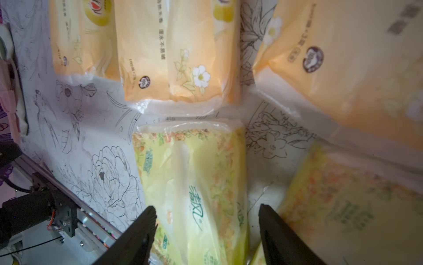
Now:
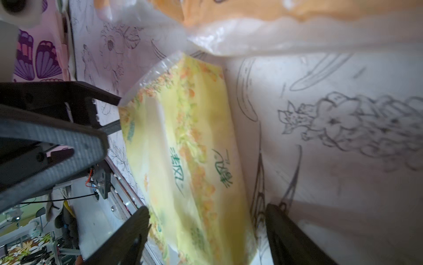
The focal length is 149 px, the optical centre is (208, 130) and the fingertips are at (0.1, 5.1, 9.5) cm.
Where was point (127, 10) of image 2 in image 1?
[86, 80]
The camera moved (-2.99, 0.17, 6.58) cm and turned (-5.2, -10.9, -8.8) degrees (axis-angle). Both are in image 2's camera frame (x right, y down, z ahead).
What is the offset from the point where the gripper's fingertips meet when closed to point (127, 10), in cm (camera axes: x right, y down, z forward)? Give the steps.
In image 1: (86, 80)
Lens distortion: small, but non-square pixels can throw off triangulation
Estimated depth ≈ 11.7 cm
Right of the camera ≈ -6.4 cm
Down from the camera ≈ -8.8 cm
From the fingertips = (right, down, depth) - fingertips = (-6.4, -8.8, 11.7) - (0.1, 5.1, 9.5) = (-6.5, -13.9, 2.2) cm
Would the fingertips close on that exact spot? no
